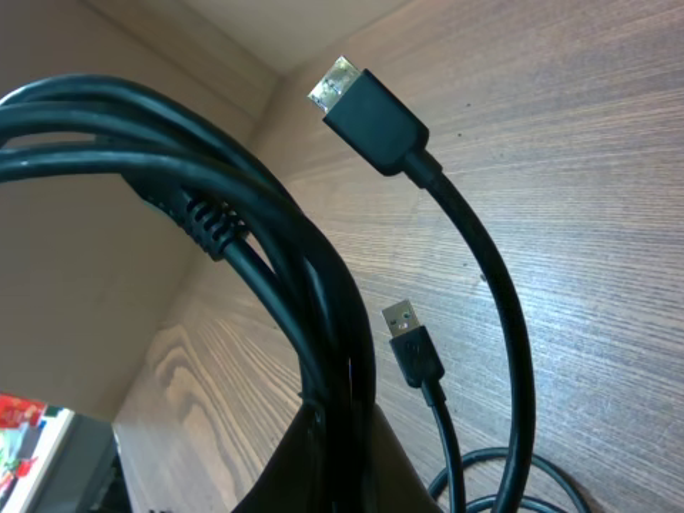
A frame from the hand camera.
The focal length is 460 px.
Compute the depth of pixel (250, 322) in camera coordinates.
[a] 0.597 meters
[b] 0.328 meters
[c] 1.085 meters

a

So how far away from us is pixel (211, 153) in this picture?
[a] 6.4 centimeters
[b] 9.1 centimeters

b

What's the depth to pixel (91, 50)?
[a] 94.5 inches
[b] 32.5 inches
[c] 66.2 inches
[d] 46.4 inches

b

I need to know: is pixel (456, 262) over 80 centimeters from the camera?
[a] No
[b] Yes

a

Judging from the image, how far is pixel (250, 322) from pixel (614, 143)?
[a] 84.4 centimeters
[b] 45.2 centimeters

b

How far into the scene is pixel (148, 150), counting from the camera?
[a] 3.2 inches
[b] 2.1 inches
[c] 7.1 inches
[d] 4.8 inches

a

